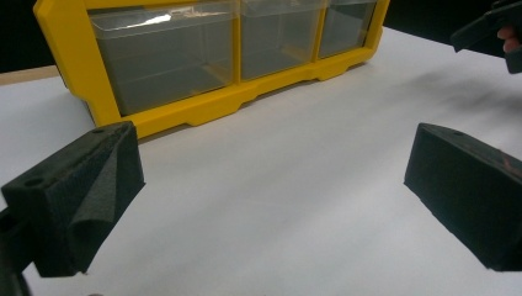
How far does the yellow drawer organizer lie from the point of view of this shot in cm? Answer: 22 centimeters
